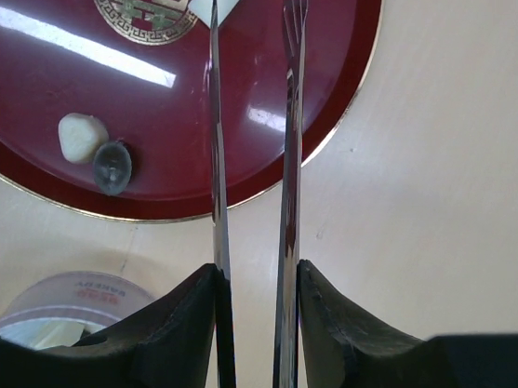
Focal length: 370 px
With respect to the gripper tips, the lateral displacement of the red plate located at [50, 58] is 13.4 centimeters left.
Along where the gripper points, the separation between its tips and the red plate located at [50, 58] is 14.9 centimeters.
